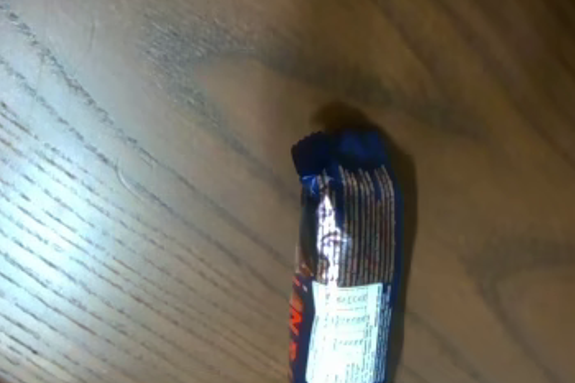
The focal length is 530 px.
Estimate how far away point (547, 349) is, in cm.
22.0
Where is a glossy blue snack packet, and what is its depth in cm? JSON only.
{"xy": [347, 258], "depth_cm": 17.2}
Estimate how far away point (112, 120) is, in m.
0.182
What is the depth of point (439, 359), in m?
0.221
